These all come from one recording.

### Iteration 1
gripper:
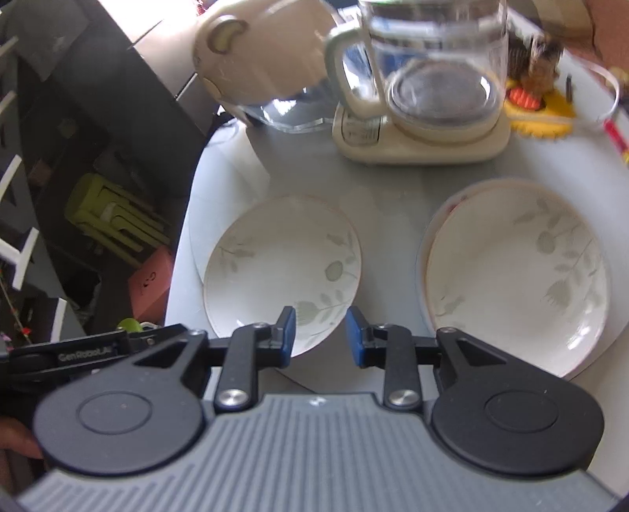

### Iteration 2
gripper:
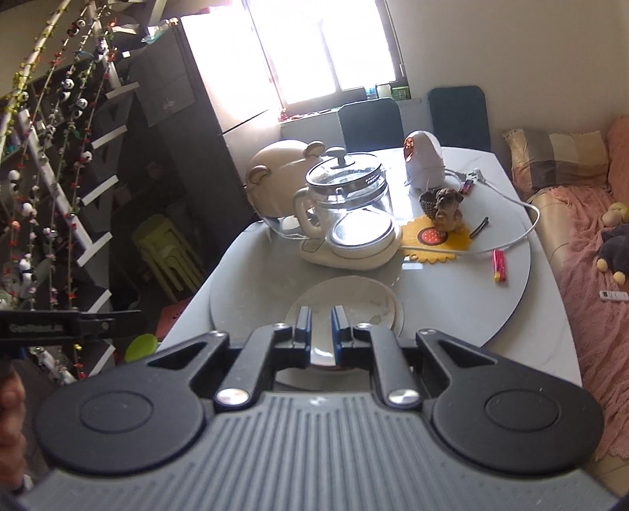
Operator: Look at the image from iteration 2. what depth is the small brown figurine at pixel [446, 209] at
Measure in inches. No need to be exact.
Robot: Around 22 inches.
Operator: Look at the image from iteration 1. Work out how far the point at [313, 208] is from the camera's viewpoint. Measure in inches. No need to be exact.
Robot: Around 13 inches.

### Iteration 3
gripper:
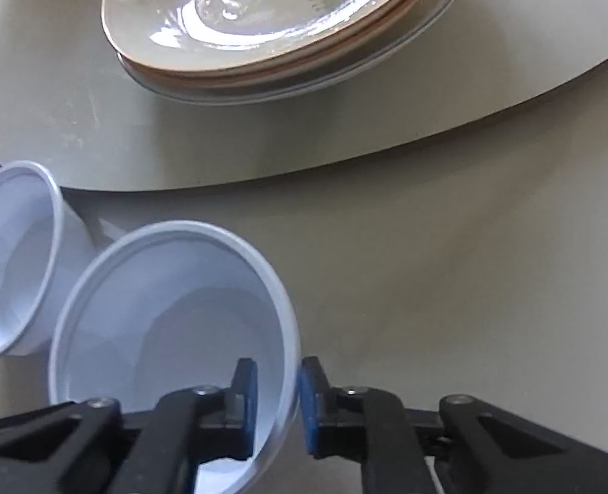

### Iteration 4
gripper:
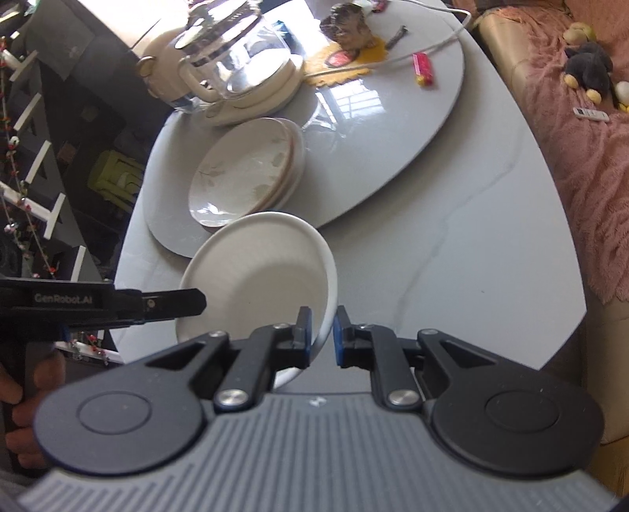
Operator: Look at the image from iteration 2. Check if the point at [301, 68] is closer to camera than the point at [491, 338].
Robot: No.
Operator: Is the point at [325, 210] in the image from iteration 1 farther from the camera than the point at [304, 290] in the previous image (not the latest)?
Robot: Yes.
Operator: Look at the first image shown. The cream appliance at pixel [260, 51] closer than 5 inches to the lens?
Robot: No.
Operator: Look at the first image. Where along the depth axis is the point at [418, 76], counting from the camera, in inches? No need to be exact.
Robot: Around 10 inches.
